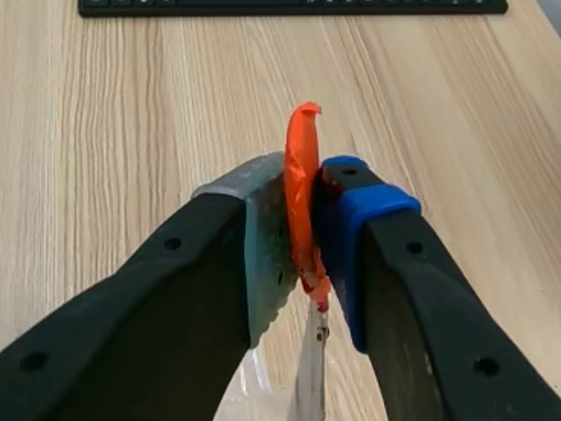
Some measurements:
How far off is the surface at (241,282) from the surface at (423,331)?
4.2 cm
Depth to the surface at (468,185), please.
46.6 cm
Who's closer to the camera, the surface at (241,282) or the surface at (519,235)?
the surface at (241,282)
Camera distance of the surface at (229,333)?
10.5 cm
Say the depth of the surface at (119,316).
7.5 cm
